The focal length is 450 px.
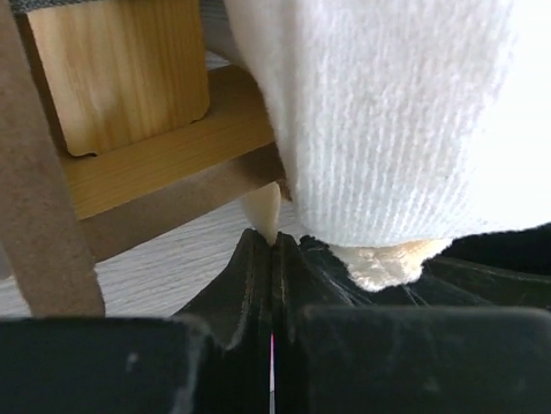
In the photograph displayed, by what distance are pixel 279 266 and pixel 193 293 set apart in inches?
5.30

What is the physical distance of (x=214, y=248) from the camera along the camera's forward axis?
0.759 ft

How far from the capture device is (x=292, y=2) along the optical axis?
56mm

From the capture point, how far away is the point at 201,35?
90 millimetres

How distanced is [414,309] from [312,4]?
1.55 inches

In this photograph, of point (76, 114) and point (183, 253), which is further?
point (183, 253)

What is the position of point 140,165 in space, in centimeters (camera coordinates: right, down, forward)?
(-2.5, -0.8, 8.4)

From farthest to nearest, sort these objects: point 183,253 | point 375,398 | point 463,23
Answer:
point 183,253 > point 463,23 > point 375,398

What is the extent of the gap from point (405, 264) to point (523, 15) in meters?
0.059

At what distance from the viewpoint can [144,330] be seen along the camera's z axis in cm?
3.4

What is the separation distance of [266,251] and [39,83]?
2.72 inches

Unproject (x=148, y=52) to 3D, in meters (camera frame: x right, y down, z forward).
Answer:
(-0.024, -0.029, 0.084)

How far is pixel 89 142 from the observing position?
8.4 centimetres

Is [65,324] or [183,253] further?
[183,253]

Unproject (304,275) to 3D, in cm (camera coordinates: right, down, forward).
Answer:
(0.7, 1.5, 10.3)

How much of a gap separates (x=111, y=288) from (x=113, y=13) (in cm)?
14.8

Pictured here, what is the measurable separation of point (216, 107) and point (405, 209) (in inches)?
1.90

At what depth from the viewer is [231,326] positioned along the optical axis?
73 millimetres

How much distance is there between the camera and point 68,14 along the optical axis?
7.3cm

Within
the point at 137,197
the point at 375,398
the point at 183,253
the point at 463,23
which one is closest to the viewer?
the point at 375,398

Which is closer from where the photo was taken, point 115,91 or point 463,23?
point 463,23

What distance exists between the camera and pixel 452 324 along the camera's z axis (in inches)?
1.35

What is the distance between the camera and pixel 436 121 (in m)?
0.064
